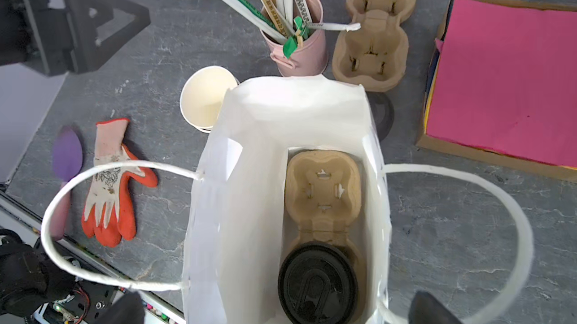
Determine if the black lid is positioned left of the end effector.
No.
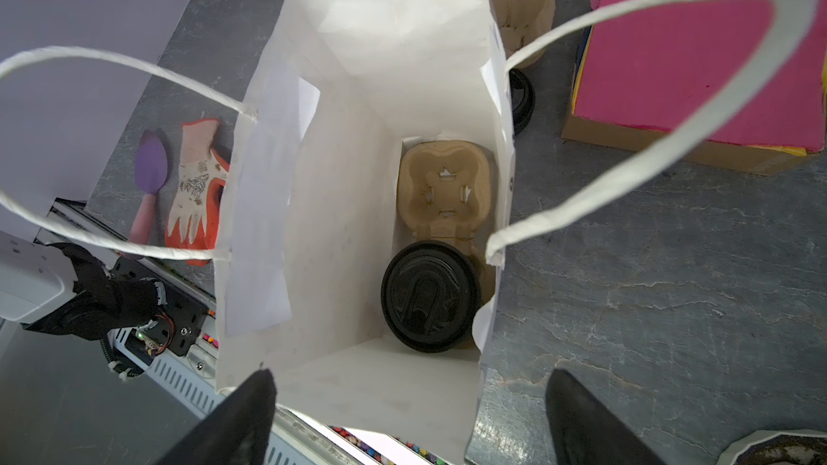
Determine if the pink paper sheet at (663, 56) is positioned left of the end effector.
No.
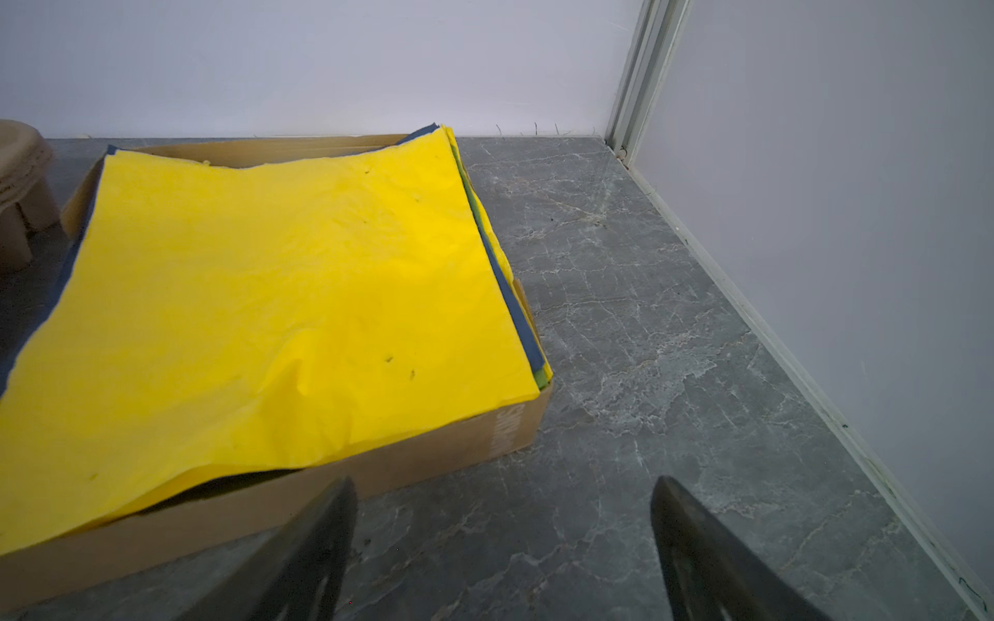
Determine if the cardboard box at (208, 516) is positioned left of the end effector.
Yes.
